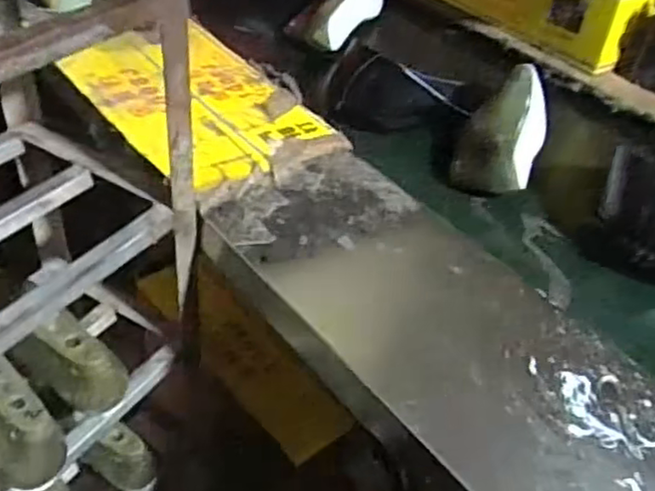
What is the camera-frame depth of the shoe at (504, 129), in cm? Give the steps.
Edge pixels: (531, 63), (480, 193)
True size parallel to the image plane: about 17.7 cm
Size in pixels = sqrt((531 - 480)^2 + (193 - 63)^2) = 140 px
Focal length: about 660 px
Distance = focal length * true size / size in pixels = 660 * 17.7 / 140 = 83.4 cm
